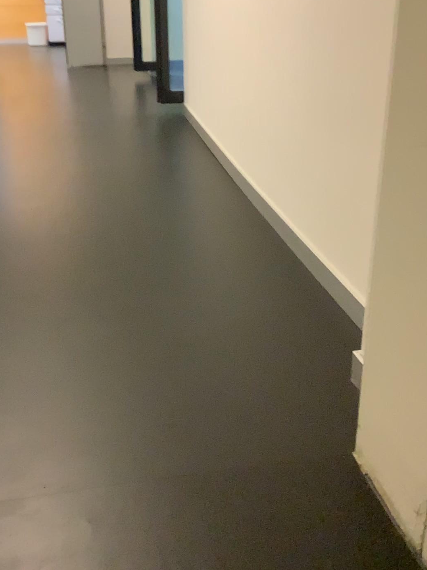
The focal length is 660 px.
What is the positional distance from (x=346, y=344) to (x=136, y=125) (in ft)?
10.0

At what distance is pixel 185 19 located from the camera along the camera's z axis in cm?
429

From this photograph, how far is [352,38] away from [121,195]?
5.16 ft

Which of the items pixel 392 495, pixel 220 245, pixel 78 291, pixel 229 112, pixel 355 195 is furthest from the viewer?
pixel 229 112

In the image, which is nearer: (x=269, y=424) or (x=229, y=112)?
(x=269, y=424)

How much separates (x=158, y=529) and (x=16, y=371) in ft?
2.21

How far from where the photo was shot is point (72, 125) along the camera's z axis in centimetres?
450

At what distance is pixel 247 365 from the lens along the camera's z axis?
1754mm

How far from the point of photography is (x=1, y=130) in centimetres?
436

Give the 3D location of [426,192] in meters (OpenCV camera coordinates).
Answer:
(0.33, -0.14, 1.02)

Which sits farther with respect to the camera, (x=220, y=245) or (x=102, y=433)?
(x=220, y=245)

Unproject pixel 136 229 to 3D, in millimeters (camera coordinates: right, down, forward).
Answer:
(-314, -226, 2670)

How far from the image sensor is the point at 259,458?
4.66 feet

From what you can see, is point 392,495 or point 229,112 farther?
point 229,112

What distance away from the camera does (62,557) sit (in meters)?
1.18

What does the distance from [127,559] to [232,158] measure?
2.43m

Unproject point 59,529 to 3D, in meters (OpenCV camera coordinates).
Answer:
(-0.29, 0.45, 1.24)

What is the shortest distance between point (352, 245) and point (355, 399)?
529mm

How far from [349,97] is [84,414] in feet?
3.64

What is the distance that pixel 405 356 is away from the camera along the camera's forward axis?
1.15 meters

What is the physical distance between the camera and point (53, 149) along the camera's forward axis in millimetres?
3889

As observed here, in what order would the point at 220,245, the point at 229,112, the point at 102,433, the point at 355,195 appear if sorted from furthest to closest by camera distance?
the point at 229,112
the point at 220,245
the point at 355,195
the point at 102,433

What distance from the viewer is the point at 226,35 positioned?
3234 mm
